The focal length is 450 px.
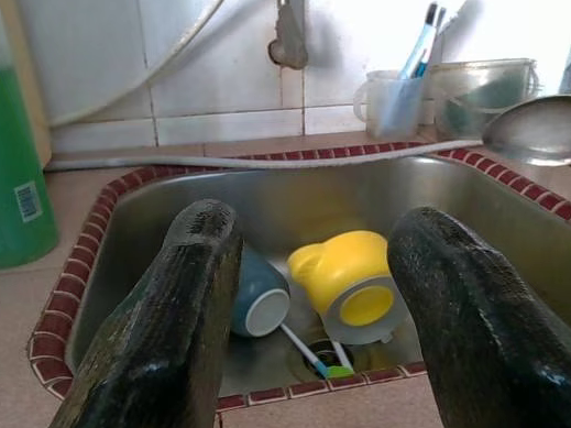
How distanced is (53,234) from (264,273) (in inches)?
7.97

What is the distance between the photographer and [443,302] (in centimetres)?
7.8

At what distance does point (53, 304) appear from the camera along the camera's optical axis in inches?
10.50

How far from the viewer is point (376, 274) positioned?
0.42m

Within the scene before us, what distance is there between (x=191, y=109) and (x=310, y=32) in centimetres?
17.0

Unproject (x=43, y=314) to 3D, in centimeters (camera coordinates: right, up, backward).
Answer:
(-14.0, -5.8, -25.8)

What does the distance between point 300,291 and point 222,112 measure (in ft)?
0.77

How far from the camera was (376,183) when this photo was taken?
1.715 ft

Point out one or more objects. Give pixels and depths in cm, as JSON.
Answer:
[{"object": "toothbrush-like stick", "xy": [310, 352], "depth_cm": 44.4}]

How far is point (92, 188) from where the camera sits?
424 millimetres

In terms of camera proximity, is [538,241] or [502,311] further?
[538,241]

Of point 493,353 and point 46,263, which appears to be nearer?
point 493,353

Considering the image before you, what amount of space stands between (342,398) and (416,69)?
1.333 ft

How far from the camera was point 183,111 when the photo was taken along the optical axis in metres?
0.53

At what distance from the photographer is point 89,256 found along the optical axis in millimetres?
324

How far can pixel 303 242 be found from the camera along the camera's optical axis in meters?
0.54

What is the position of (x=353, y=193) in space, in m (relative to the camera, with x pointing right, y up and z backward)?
(0.080, 0.025, -0.524)

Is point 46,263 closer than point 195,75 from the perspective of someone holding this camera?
Yes
